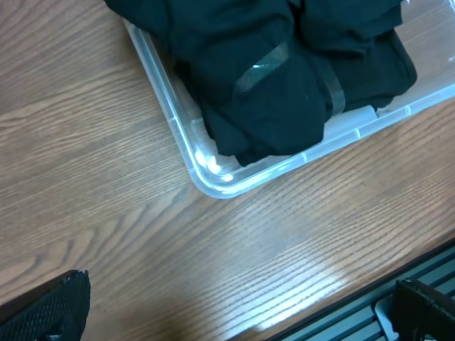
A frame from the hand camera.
The side offset from the fingertips to the container at pixel <434, 32> works out to 7.3 inches to the right.
Along the camera's viewing axis, the container at pixel <434, 32> is 12.1 inches out.
In the end effector frame, the vertical misalignment between the approach axis and the container at pixel <434, 32> is 2.4 inches up.
